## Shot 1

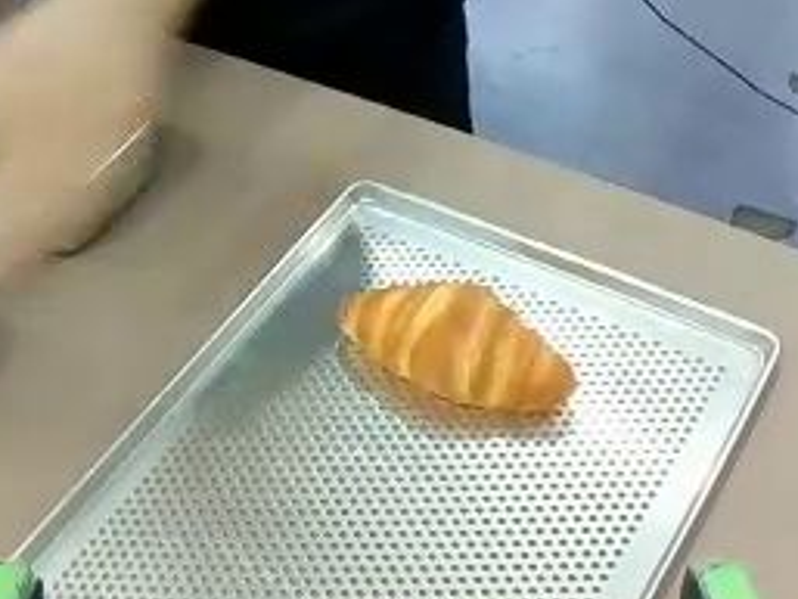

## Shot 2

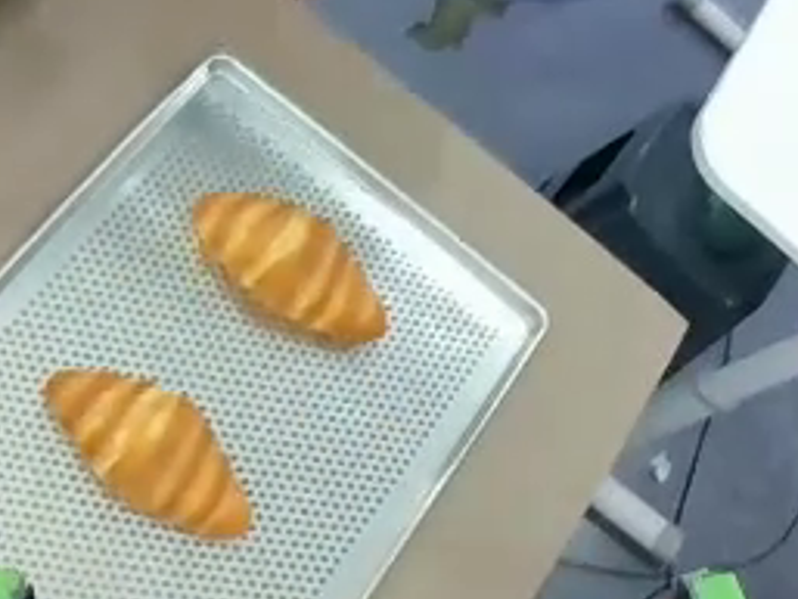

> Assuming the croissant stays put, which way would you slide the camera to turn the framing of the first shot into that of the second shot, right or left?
right
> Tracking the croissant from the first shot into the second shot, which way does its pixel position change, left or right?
left
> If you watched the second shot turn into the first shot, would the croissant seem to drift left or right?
right
